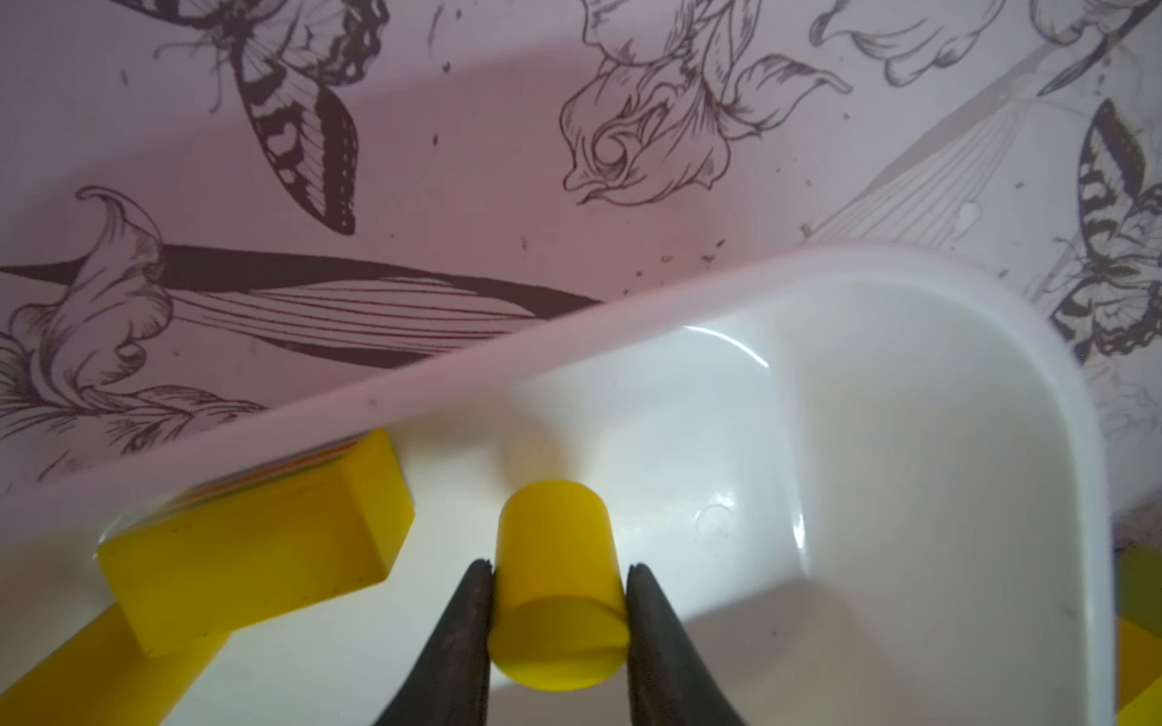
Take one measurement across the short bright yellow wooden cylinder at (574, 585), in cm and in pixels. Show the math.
True size ≈ 2.6 cm
Endpoints: (495, 585), (622, 585)
Size in pixels = 622 - 495 = 127 px
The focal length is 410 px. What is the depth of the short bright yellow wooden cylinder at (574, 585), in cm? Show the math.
Distance = focal length × true size / size in pixels = 410 × 2.6 / 127 = 8.4 cm
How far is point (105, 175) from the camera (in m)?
0.10
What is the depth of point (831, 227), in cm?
12.2
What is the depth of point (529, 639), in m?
0.08
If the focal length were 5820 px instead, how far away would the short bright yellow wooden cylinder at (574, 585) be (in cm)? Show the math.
Distance = focal length × true size / size in pixels = 5820 × 2.6 / 127 = 119.1 cm
